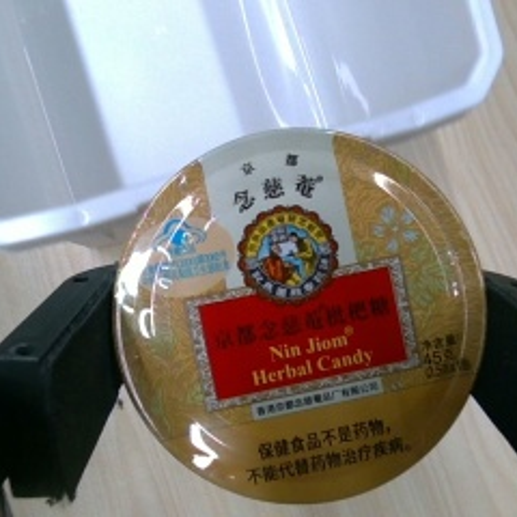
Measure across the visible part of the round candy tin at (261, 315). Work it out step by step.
Physical size ≈ 6.5 cm
Edge pixels: (117, 315), (483, 315)
Apparent size = 483 - 117 = 366 px
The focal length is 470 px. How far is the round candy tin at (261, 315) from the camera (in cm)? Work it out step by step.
Distance from the camera = focal length · physical size / apparent size = 470 · 6.5 / 366 = 8.3 cm
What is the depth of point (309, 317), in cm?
8.1
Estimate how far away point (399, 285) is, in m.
0.08
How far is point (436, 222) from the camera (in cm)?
8.2
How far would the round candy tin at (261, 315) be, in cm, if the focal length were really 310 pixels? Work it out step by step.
Distance from the camera = focal length · physical size / apparent size = 310 · 6.5 / 366 = 5.5 cm
